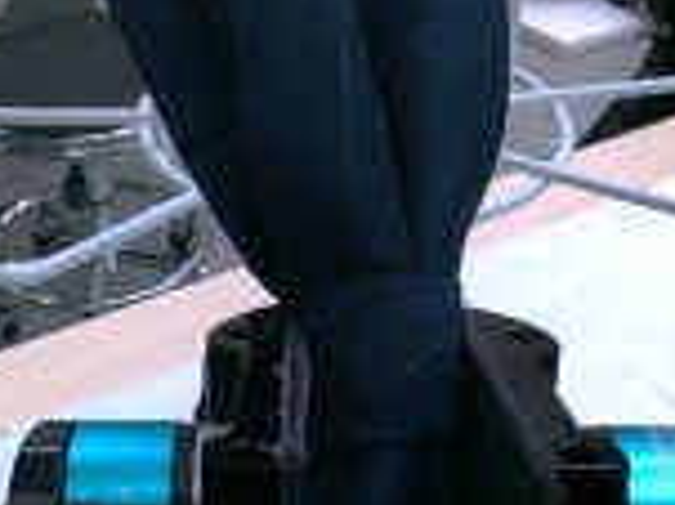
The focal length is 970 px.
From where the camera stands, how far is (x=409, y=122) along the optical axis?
0.280 feet

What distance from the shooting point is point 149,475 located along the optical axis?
0.236 ft

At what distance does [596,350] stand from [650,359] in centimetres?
2.6

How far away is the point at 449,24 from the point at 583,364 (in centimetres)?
40.6

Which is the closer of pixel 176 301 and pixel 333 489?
pixel 333 489

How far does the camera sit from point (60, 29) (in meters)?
1.29

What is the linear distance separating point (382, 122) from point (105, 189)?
130.3 centimetres

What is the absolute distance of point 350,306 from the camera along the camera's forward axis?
3.21 inches

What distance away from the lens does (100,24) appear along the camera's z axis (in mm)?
1307

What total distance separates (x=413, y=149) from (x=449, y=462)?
0.03m

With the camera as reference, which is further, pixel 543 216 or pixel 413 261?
pixel 543 216

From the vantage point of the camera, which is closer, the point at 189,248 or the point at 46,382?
the point at 46,382

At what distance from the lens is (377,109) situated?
3.30 inches

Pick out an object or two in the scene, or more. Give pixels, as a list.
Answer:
- navy bow tie (341, 100)

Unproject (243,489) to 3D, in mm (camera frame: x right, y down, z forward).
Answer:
(-7, 17, 68)

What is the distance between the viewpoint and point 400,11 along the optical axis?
0.286 ft

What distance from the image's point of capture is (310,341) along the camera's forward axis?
0.268ft

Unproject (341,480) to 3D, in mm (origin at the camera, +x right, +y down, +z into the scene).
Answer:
(0, 19, 80)
